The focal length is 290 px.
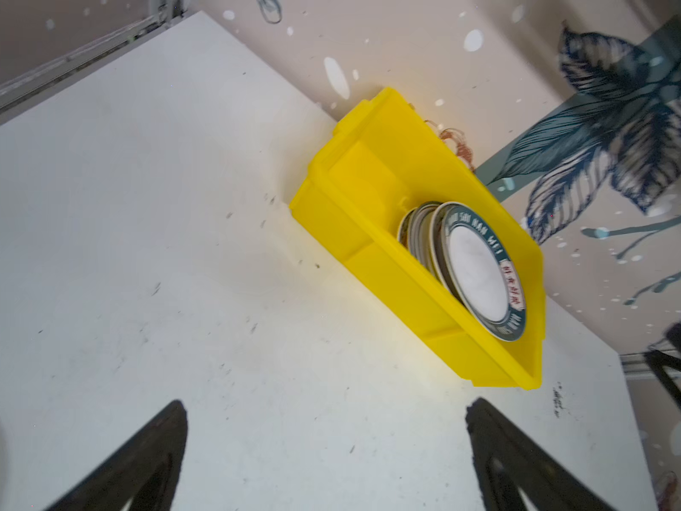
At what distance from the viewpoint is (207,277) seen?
0.944ft

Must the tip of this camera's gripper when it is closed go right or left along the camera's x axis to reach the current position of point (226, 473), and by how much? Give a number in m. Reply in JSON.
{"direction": "left", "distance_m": 0.090}

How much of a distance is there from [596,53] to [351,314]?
0.431m

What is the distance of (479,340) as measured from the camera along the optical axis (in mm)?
337

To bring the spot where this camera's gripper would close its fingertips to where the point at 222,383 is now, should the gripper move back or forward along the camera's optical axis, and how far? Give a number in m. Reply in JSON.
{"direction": "forward", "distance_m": 0.165}

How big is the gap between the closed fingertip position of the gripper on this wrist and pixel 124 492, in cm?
5.4

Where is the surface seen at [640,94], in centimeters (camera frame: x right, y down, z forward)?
(38.8, -19.6, 38.9)

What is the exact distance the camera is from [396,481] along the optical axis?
319 millimetres

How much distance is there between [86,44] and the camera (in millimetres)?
354

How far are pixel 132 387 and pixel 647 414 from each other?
100.8 centimetres

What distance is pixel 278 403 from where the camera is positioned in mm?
281

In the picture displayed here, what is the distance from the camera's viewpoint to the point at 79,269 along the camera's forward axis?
9.20 inches

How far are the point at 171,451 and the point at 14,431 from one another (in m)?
0.206

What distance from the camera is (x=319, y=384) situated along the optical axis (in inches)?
12.21

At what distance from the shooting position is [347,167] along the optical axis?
1.502 ft

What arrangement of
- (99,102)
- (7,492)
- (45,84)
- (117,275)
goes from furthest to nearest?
(45,84) > (99,102) > (117,275) > (7,492)

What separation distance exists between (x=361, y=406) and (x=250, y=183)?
0.282 meters

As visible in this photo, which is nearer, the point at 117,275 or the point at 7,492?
the point at 7,492

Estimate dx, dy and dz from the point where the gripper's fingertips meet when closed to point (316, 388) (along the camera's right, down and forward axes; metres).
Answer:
(-0.021, 0.082, 0.212)

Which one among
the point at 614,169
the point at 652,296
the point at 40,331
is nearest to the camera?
the point at 40,331

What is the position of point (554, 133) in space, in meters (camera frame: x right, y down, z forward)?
(0.323, -0.173, 0.448)

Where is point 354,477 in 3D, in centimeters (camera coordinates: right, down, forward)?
(1.3, 20.9, 29.6)

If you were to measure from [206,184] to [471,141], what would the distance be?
1.375 ft

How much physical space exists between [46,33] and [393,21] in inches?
16.57

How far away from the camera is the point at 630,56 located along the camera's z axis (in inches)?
14.34

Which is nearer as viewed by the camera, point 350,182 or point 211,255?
point 211,255
